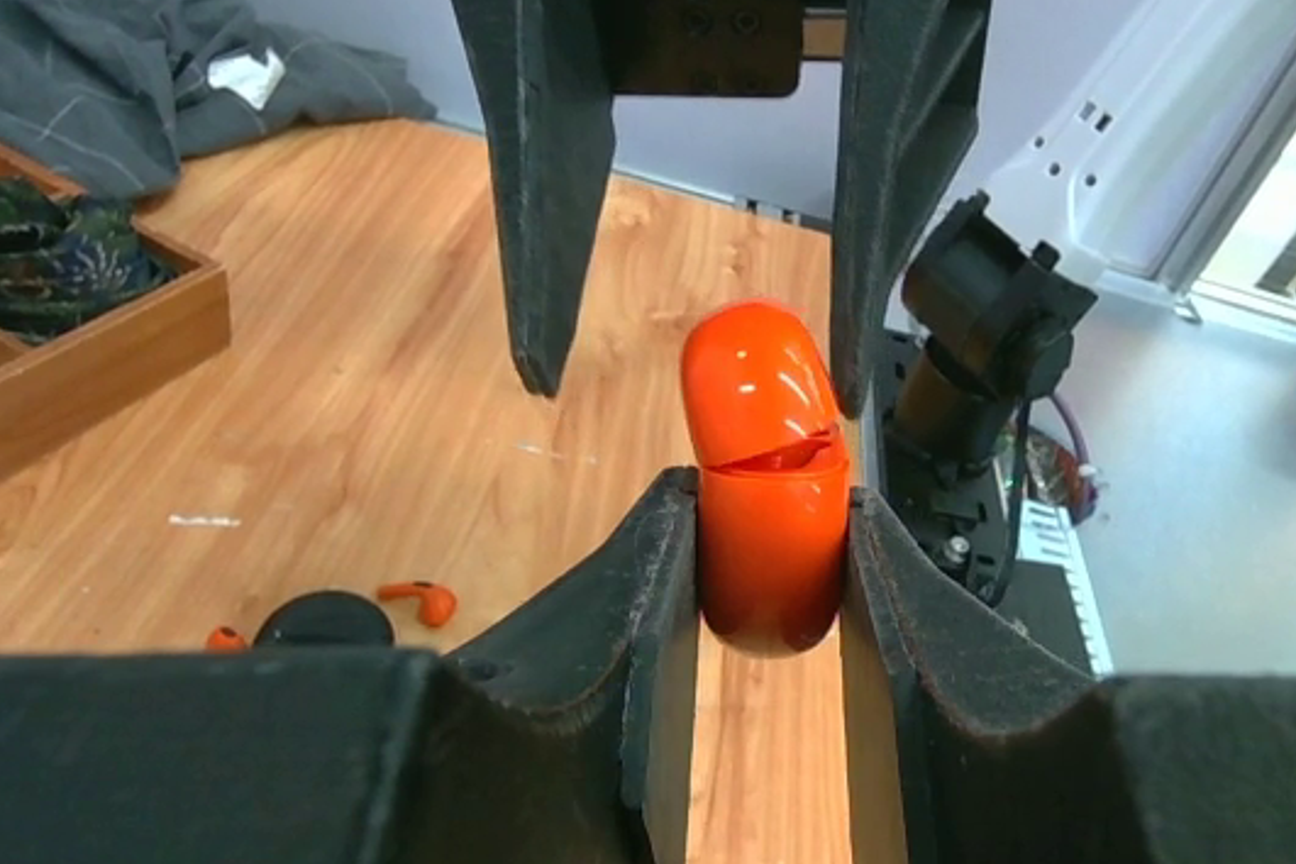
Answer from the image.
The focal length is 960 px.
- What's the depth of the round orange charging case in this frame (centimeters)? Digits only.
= 12.1
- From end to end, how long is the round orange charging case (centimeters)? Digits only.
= 4.7
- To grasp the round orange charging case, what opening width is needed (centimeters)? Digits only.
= 1.9
